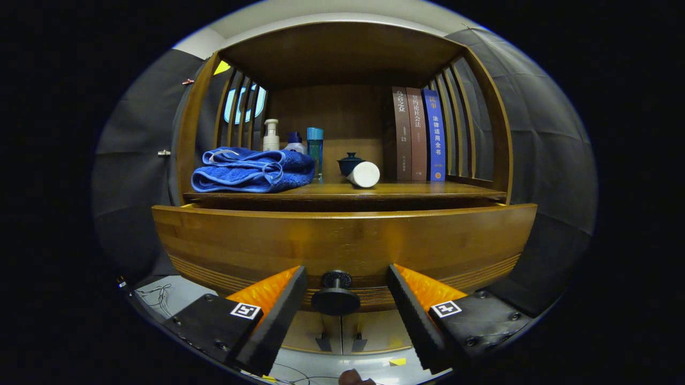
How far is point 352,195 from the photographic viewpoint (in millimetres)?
199

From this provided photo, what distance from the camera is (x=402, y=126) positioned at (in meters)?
0.36

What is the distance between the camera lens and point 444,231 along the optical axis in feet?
0.47

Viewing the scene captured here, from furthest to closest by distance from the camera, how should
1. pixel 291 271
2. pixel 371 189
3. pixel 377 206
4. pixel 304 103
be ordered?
pixel 304 103 > pixel 371 189 > pixel 377 206 > pixel 291 271

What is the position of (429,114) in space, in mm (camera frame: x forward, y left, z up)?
(340, -199, 236)

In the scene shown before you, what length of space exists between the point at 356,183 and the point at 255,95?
469 millimetres

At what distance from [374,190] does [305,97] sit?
19.53 inches

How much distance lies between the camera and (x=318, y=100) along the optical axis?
0.49 metres

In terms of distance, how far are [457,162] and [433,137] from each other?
0.289 feet

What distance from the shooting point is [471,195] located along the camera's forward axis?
0.648 ft

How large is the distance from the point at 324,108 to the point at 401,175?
36.3cm

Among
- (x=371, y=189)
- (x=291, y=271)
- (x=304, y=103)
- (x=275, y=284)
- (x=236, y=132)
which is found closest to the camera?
(x=275, y=284)

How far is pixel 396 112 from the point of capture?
1.152 ft

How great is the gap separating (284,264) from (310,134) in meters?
0.35

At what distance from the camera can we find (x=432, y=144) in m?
0.36

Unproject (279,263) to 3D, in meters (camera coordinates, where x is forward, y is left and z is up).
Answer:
(0.144, 0.063, -0.068)

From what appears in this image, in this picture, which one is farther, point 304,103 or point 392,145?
point 304,103

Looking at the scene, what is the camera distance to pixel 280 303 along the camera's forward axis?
0.266 feet

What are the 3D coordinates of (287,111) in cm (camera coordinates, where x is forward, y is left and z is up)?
(49.9, 20.1, 34.3)

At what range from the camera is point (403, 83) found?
1.479 ft

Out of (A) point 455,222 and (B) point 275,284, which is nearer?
(B) point 275,284

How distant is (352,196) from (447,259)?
131 millimetres
